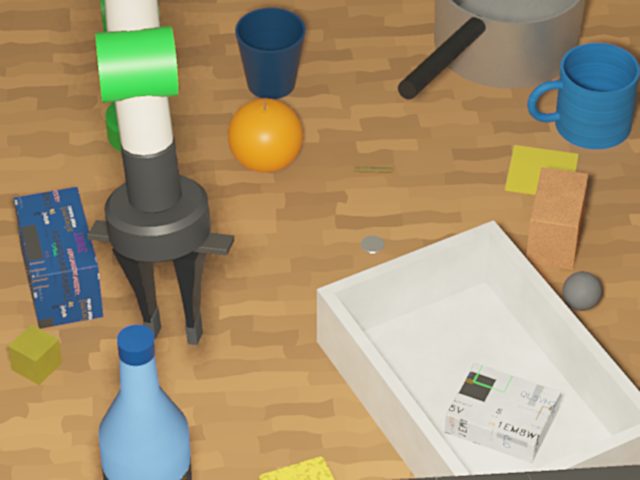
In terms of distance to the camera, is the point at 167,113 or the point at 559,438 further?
the point at 559,438

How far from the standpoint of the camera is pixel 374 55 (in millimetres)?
2425

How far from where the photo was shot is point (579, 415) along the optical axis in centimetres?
204.4

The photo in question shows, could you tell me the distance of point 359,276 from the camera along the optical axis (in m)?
2.074

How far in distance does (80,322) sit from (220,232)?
18.6cm

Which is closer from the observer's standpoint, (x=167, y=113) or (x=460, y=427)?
(x=167, y=113)

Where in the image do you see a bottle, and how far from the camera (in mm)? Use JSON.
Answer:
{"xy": [143, 419], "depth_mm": 1750}

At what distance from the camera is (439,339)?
2113 millimetres

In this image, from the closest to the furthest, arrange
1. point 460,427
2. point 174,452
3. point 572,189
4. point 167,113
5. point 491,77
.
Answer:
1. point 167,113
2. point 174,452
3. point 460,427
4. point 572,189
5. point 491,77

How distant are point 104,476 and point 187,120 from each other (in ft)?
2.070

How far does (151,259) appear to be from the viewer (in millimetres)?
1702

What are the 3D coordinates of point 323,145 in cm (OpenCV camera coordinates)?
(0.4, -10.3, 231.8)

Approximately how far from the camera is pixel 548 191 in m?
2.177

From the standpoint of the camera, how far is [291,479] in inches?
76.93

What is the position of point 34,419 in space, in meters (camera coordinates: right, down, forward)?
(-0.273, 0.172, 2.043)

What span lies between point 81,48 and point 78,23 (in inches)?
1.79

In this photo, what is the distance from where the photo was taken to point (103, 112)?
2355 mm

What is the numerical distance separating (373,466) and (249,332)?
209mm

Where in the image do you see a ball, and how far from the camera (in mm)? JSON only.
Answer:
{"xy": [582, 291], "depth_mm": 2117}
